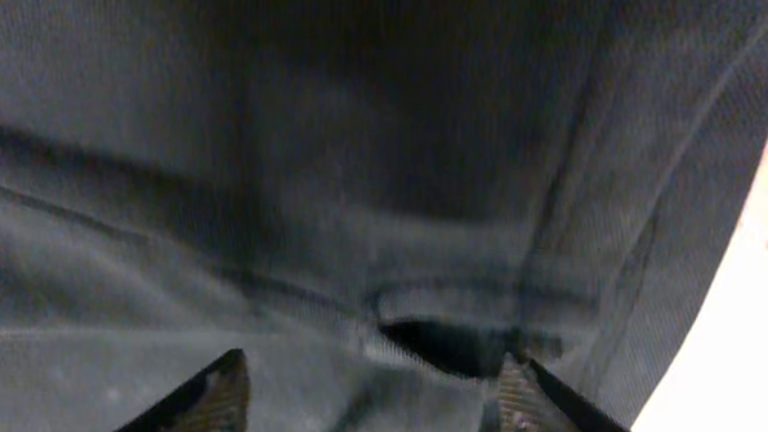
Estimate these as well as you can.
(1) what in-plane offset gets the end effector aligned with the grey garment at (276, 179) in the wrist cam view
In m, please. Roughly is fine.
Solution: left: 0.02 and up: 0.04
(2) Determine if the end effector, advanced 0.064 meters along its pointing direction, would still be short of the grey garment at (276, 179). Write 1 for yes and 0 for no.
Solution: 0
